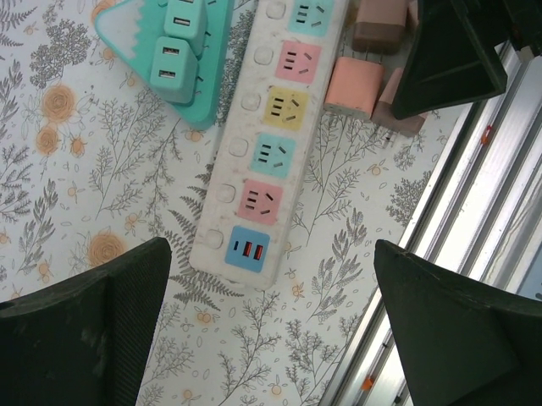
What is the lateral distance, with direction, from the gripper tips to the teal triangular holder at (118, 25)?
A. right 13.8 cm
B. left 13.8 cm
B
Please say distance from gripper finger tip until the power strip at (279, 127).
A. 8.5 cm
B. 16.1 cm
B
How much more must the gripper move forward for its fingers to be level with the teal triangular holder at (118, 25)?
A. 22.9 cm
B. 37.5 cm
A
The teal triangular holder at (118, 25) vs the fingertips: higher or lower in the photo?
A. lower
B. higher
B
